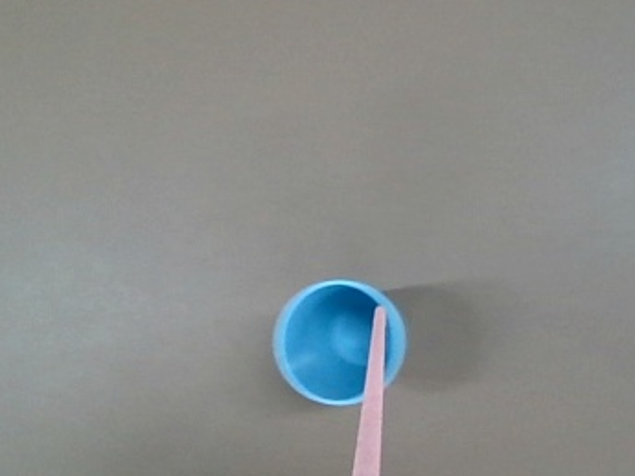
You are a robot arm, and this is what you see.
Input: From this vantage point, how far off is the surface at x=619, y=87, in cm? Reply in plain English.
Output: The surface at x=619, y=87 sits 51.5 centimeters from the camera.
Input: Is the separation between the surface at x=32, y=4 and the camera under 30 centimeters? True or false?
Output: false
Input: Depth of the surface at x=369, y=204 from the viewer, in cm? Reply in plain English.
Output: Looking through the camera, the surface at x=369, y=204 is about 55.3 centimeters away.
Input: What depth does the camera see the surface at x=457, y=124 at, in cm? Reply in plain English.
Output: Along the camera's viewing axis, the surface at x=457, y=124 is 54.1 centimeters out.
